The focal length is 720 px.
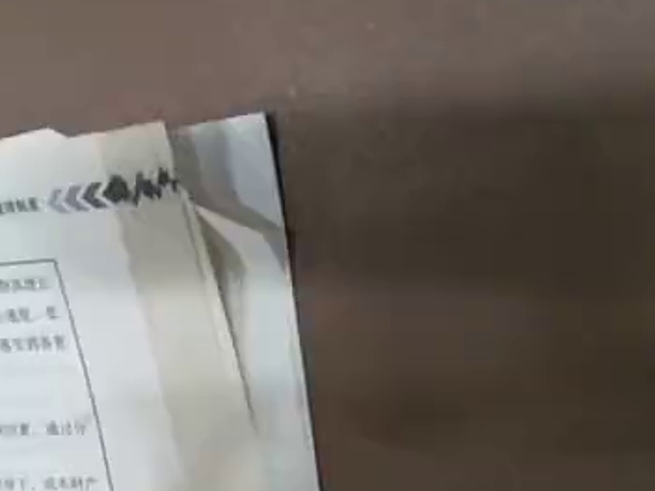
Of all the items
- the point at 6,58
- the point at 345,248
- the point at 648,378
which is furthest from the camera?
the point at 6,58

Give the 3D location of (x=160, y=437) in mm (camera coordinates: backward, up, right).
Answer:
(-145, -40, -35)

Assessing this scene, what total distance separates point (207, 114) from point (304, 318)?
0.044 meters

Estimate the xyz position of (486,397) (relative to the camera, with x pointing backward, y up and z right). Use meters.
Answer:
(-0.124, -0.026, 0.026)

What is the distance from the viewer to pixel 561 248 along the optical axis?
0.115 meters

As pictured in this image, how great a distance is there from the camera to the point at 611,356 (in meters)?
0.114

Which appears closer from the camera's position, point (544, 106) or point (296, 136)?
point (544, 106)

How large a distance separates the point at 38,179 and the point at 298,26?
0.205ft

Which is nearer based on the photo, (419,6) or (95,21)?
(419,6)

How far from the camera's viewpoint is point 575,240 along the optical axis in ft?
0.372

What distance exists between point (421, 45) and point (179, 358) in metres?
0.072

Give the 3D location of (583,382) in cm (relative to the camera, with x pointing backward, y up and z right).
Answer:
(-11.6, -2.1, 3.9)

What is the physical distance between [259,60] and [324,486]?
0.273 ft

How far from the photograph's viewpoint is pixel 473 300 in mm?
122

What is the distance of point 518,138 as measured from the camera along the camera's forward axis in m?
0.115

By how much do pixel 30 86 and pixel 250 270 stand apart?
74 millimetres

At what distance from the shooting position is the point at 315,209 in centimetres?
13.4

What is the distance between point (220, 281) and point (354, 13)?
0.053 metres

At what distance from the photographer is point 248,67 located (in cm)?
13.5

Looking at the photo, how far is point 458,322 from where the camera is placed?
4.89 inches

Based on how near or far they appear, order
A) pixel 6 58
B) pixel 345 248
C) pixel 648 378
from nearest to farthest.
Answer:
pixel 648 378, pixel 345 248, pixel 6 58

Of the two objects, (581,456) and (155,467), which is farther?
(155,467)

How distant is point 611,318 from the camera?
0.113 m
